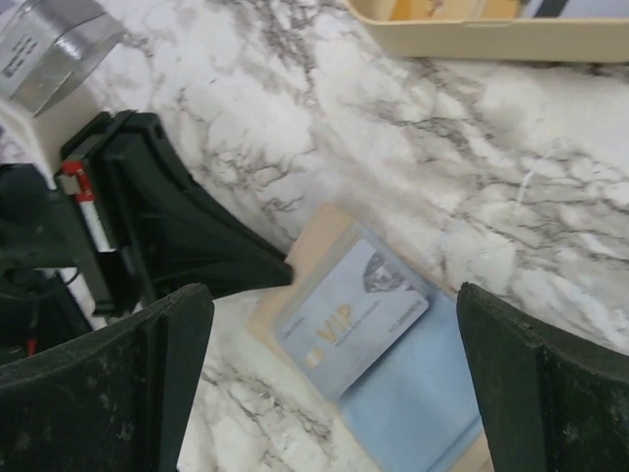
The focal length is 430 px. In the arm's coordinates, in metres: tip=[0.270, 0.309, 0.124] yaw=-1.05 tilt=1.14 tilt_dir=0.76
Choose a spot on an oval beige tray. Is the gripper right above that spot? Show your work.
Oval beige tray: at (592, 39)
Spot straight below the gripper: (419, 305)
Offset right in the picture ≈ 0.096 m
Offset up in the picture ≈ 0.119 m
Picture right, in the arm's axes = (cos(yaw), sin(yaw)) = (cos(-1.05), sin(-1.05)) = (0.498, -0.867)
Picture up, in the arm's axes = (-sin(yaw), cos(yaw)) = (0.867, 0.498)
Move = offset right × picture right + offset up × picture up = 0.096 × (0.498, -0.867) + 0.119 × (0.867, 0.498) = (0.151, -0.024) m
New position = tip + move = (0.270, 0.309) + (0.151, -0.024) = (0.421, 0.285) m
Length of the move = √(0.151² + (-0.024)²) = 0.153 m
Lined up (within 0.02 m)? 0.153 ≥ 0.02, so no
